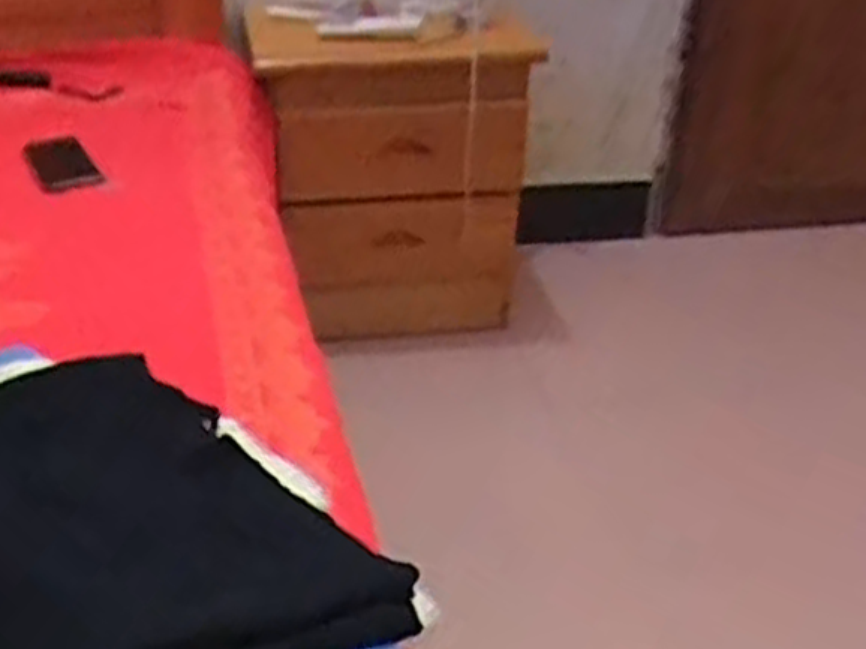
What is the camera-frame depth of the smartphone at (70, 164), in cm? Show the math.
Edges: (23, 148), (106, 181)
Real span parallel to the image plane ≈ 11.8 cm
Span in pixels = √((106 - 23)² + (181 - 148)²) = 89 px
Focal length ≈ 1100 px
Depth = focal length × real span / span in pixels = 1100 × 11.8 / 89 = 145.8 cm
